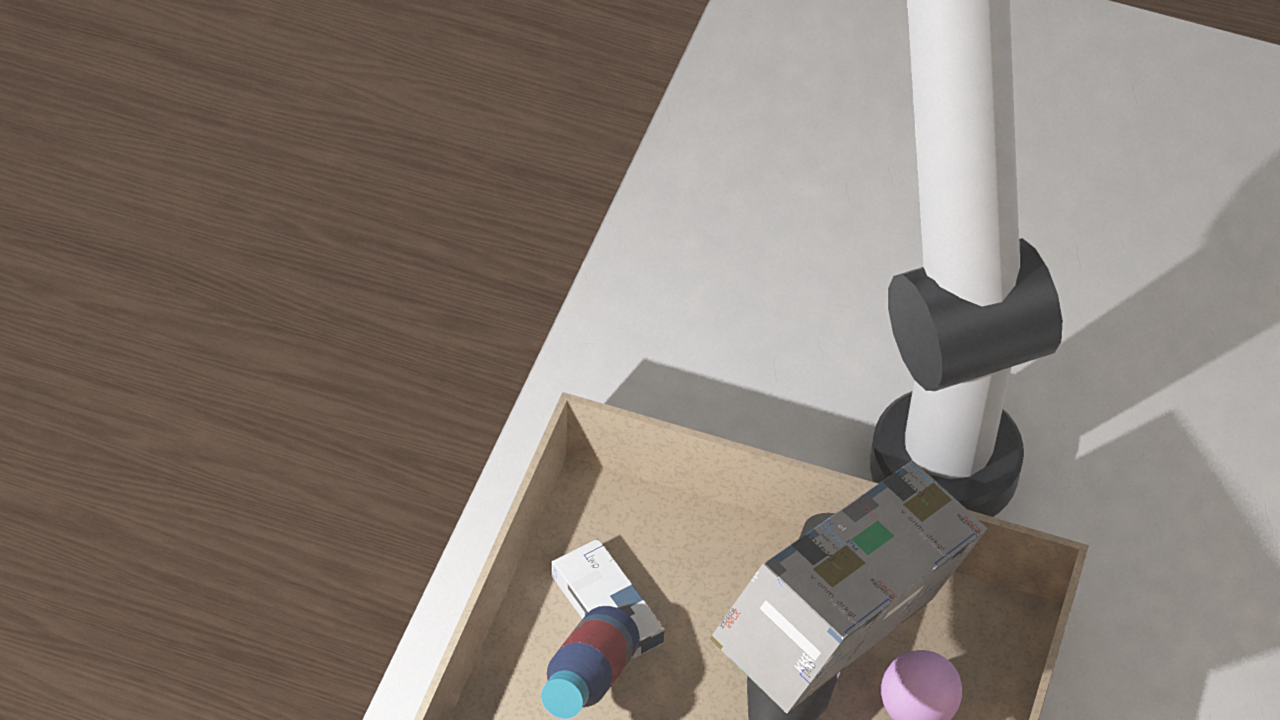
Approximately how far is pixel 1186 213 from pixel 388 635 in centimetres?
111.0

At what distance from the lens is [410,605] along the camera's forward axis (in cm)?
300.8

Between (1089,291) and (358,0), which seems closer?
(1089,291)

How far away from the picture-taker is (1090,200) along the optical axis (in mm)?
2259

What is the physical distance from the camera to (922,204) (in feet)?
6.170

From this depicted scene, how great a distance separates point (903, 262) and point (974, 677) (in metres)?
0.390

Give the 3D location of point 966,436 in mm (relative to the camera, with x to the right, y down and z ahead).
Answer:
(238, 56, 2000)

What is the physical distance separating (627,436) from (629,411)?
0.025 m

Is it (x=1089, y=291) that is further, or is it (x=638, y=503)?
(x=1089, y=291)

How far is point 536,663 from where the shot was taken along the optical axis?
1972 millimetres

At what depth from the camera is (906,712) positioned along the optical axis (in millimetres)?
1912

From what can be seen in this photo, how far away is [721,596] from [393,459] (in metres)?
1.169

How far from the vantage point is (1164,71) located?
235.0 cm

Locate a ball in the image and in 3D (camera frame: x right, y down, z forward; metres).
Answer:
[921, 687], at (0.196, 0.228, 1.906)

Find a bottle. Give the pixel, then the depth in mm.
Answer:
(589,661), 1874 mm

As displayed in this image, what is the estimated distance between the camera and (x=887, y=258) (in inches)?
87.21

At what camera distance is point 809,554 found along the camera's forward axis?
1.807 meters

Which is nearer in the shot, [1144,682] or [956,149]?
[956,149]

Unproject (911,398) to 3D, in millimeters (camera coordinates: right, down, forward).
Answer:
(201, 29, 2032)
